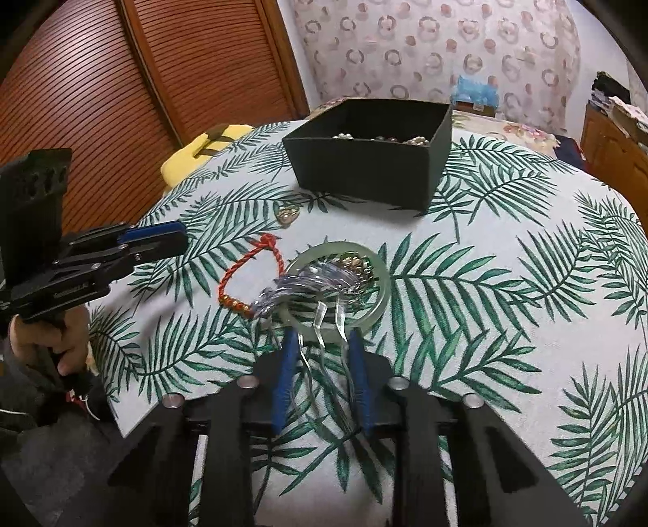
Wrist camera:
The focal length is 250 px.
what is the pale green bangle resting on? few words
the leaf-print cloth
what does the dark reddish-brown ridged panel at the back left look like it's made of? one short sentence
It looks like it's made of wood.
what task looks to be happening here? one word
Sorting
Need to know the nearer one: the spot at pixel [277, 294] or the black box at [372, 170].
the spot at pixel [277, 294]
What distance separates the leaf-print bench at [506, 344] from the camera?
10.6 cm
